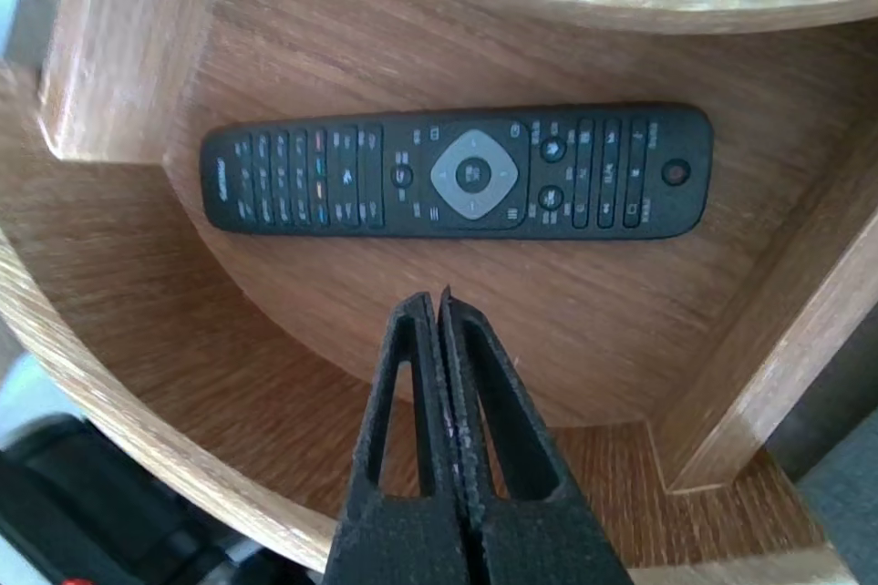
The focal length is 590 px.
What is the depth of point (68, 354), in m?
0.211
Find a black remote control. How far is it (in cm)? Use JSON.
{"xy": [579, 171], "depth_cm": 21.5}
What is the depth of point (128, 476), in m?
0.415
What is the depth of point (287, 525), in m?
0.188
